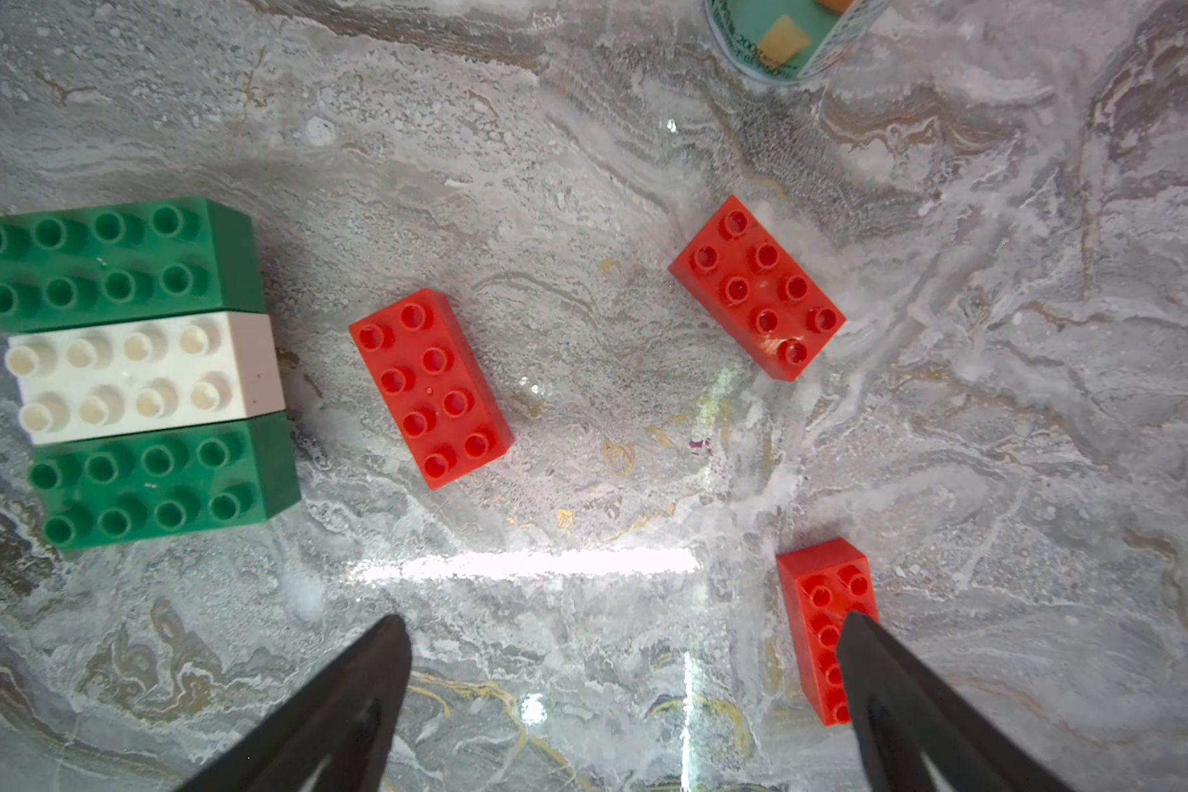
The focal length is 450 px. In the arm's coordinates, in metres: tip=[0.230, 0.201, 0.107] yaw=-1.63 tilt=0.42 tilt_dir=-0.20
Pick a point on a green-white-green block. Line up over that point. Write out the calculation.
Green-white-green block: at (142, 369)
Spot straight below the gripper: (609, 504)
Gap right in the image ~ -0.145 m
Gap up in the image ~ 0.052 m
Image right, in the arm's axes = (cos(yaw), sin(yaw)) = (cos(-1.63), sin(-1.63)) = (-0.059, -0.998)
Image up, in the arm's axes = (-sin(yaw), cos(yaw)) = (0.998, -0.059)
Move = gap right * image right + gap up * image up = -0.145 * (-0.059, -0.998) + 0.052 * (0.998, -0.059) = (0.060, 0.142) m
Goal = tip + move = (0.230, 0.201) + (0.060, 0.142) = (0.290, 0.343) m
Length of the move = sqrt(0.060**2 + 0.142**2) = 0.154 m
Lined up to begin with (within 0.02 m)? 0.154 >= 0.02, so no
